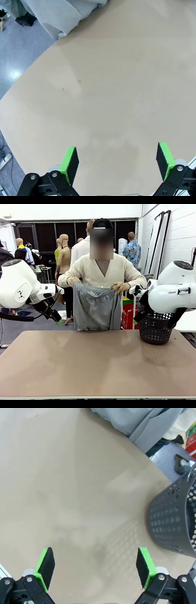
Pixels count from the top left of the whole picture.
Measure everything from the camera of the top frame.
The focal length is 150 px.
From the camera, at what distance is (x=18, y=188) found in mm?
1359

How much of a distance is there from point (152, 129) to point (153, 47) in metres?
0.241

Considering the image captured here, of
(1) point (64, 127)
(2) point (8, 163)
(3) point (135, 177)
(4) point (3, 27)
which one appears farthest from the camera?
(4) point (3, 27)

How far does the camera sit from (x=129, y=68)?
1.354ft

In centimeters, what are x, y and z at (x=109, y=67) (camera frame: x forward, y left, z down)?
(42.5, -3.5, -8.9)

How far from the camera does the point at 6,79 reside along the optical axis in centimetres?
158.4

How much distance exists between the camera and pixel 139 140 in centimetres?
37.5

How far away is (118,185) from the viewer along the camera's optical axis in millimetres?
364

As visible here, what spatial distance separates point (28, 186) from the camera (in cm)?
7.5

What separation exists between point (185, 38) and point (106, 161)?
450mm

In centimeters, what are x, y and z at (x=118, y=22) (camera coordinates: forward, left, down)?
(44.5, -6.7, -25.1)

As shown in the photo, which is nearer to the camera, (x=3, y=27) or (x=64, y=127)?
(x=64, y=127)

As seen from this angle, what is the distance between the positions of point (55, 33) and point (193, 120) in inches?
20.22

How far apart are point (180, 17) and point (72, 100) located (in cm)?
46.3

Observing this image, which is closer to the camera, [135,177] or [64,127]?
[135,177]

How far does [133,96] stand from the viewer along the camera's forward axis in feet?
1.304

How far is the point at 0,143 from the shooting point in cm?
147.6

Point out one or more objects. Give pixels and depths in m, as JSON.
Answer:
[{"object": "pants", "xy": [58, 17], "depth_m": 0.400}]
